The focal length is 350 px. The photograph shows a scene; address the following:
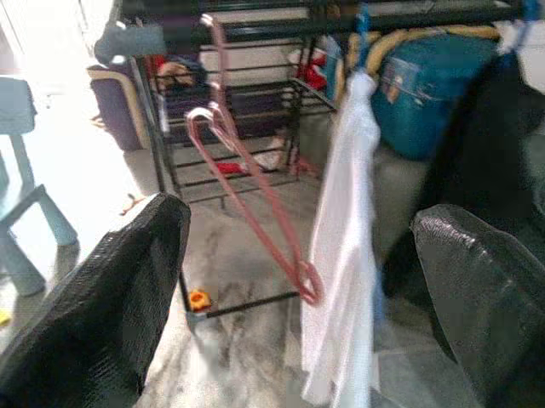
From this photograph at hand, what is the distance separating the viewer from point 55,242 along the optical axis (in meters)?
1.307

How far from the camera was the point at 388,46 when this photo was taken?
90.0cm

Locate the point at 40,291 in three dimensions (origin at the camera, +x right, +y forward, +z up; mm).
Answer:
(-744, 1114, -291)

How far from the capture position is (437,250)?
0.088 m

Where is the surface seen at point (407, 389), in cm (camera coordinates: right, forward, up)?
(32.5, 82.9, -45.4)

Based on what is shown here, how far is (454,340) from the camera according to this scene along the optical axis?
0.271 ft

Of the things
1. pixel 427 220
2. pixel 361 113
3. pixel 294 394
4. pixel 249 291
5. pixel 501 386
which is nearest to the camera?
pixel 501 386

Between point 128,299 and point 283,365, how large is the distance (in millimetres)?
917

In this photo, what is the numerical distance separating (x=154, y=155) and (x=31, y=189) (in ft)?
1.858

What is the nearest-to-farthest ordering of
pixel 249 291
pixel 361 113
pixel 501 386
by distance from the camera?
pixel 501 386, pixel 361 113, pixel 249 291

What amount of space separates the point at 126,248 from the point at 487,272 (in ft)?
0.239

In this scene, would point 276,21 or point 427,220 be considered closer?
point 427,220

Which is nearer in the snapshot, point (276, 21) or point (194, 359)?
point (276, 21)

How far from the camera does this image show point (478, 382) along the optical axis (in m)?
0.074

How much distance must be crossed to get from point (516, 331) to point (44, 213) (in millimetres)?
1420

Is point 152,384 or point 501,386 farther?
point 152,384

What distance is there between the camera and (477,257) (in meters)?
0.073

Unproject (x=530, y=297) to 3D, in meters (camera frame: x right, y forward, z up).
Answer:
(0.046, 0.062, -0.017)

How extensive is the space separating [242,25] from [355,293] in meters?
0.289

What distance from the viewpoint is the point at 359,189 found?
35.9 centimetres

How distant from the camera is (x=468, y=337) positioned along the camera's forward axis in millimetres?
76

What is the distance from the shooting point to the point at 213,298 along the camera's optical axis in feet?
3.516

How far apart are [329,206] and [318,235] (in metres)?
0.049
